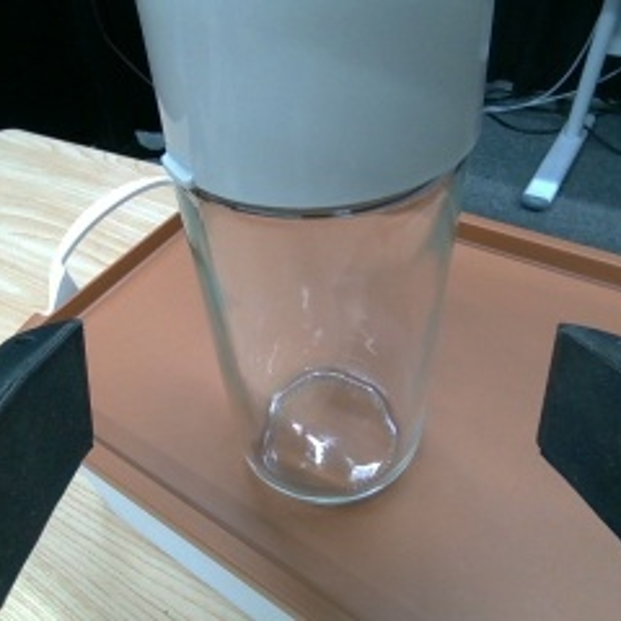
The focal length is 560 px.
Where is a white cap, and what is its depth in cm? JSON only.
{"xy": [322, 91], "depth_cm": 8.3}
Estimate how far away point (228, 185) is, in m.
0.097
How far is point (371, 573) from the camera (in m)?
0.158
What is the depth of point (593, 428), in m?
0.083
